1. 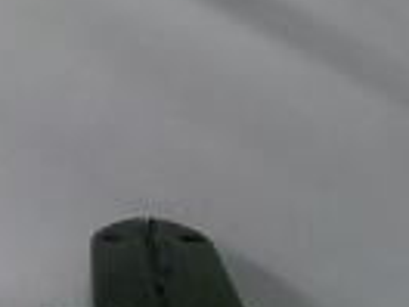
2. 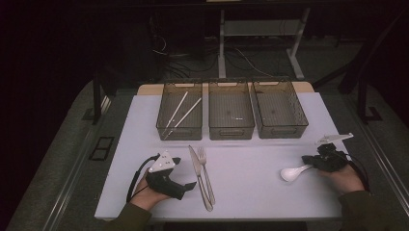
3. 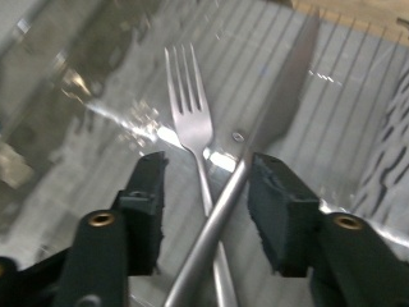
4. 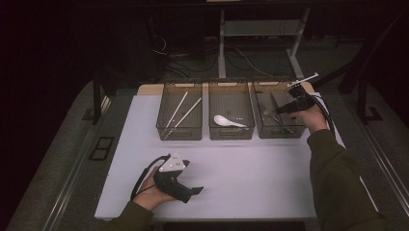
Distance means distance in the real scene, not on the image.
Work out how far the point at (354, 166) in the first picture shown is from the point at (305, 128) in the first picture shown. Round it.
1 centimeter
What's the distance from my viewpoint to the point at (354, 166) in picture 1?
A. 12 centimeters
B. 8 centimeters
A
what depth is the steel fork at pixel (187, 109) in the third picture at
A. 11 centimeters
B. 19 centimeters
B
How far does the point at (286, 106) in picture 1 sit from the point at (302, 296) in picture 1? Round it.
4 centimeters
